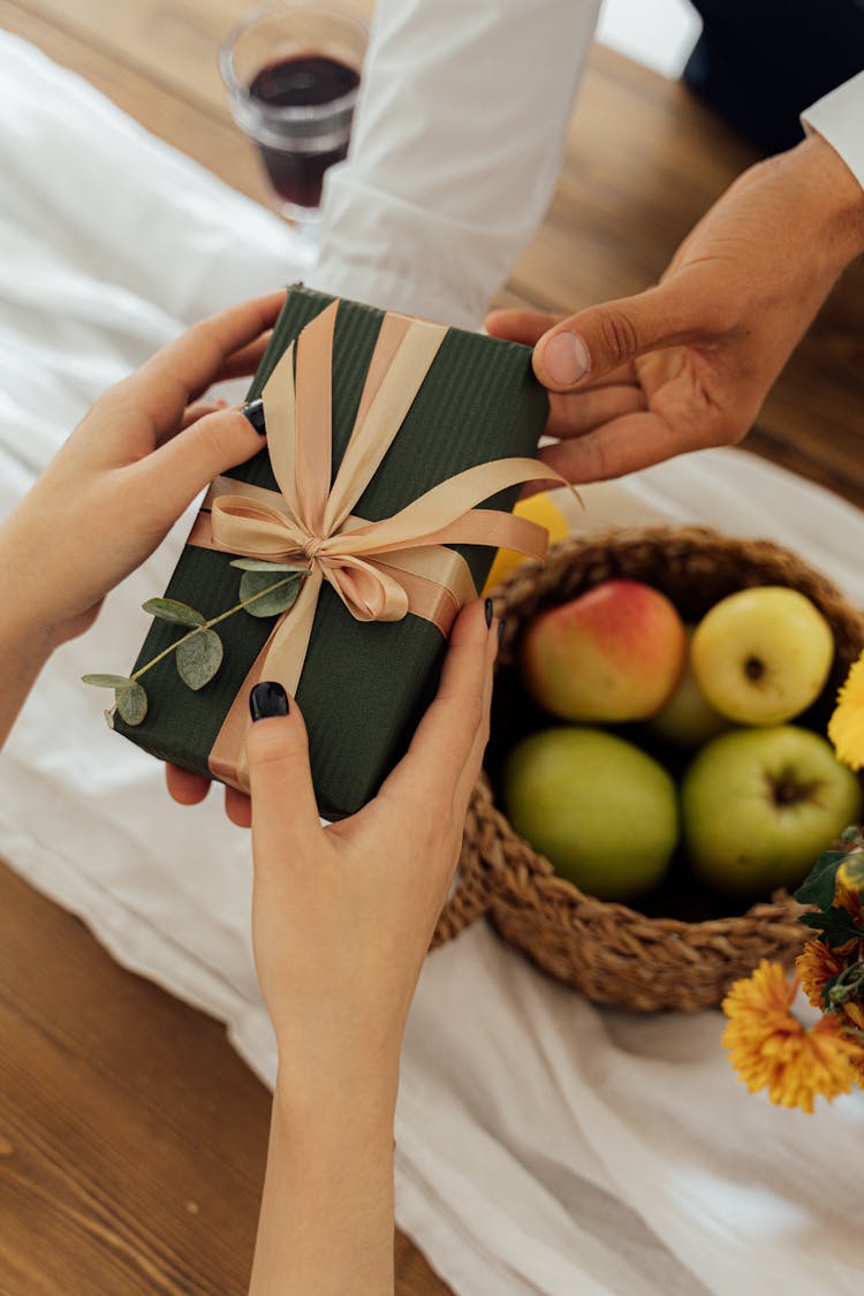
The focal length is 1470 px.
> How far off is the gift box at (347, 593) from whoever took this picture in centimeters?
53.9 cm
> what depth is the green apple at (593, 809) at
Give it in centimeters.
63.0 cm
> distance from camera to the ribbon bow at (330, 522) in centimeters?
55.2 cm
